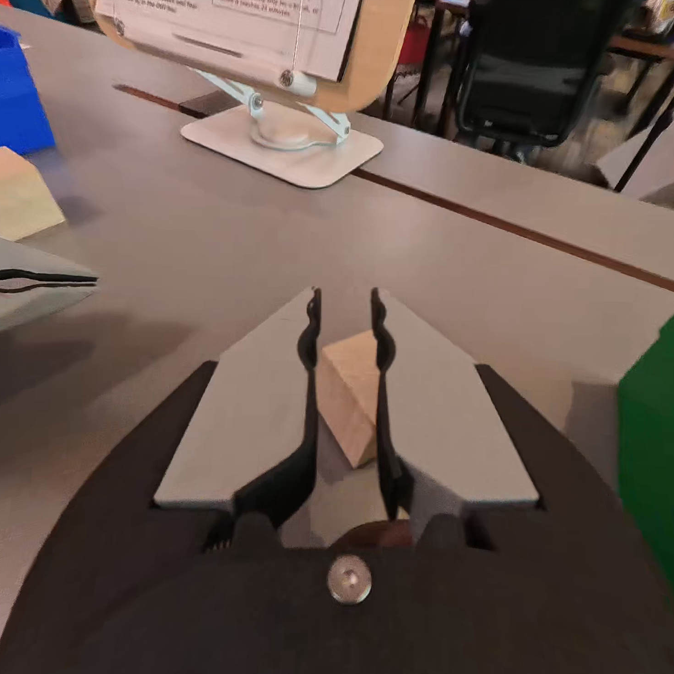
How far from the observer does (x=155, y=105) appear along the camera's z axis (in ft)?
1.699

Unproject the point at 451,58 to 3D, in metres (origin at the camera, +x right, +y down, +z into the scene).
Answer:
(0.964, -2.336, 2.958)

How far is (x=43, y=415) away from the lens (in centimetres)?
22.0

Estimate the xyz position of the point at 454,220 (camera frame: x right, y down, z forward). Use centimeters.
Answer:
(12.5, -12.5, 38.1)

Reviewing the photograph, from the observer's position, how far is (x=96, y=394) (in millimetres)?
231

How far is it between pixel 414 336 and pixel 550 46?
1.795m

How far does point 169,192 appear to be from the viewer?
0.379 m

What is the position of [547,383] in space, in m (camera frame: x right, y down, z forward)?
(0.150, 0.032, 0.256)

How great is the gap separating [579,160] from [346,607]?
3.040 metres

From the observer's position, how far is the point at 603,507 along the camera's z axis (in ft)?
0.204

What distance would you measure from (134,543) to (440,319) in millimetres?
261

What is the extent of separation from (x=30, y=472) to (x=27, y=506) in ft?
0.059

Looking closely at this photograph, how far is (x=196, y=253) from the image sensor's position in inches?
12.64

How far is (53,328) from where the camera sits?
0.854 ft

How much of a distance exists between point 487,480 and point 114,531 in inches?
2.49

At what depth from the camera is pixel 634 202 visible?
430mm

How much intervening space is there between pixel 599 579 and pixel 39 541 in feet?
0.743

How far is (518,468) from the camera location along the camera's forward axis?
69 mm
